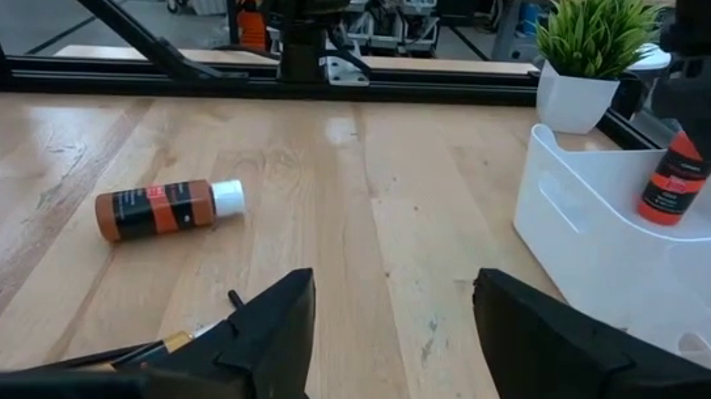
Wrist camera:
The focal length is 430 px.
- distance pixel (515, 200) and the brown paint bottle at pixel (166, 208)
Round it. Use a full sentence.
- The vector from pixel (515, 200) to the brown paint bottle at pixel (166, 208) has a length of 0.29m.
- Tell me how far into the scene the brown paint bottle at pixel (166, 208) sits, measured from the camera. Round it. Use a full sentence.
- The distance between the camera and the brown paint bottle at pixel (166, 208) comes out to 0.29m.
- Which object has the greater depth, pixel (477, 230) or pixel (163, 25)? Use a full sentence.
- Seen from the camera, of pixel (477, 230) and pixel (163, 25) the further one is pixel (163, 25).
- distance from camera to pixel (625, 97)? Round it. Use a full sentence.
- The image puts pixel (625, 97) at a depth of 0.56m.
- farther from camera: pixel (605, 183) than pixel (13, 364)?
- Yep
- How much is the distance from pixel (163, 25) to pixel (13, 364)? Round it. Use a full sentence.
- Measured in 3D, the distance from pixel (163, 25) to pixel (13, 364) is 3.55m.
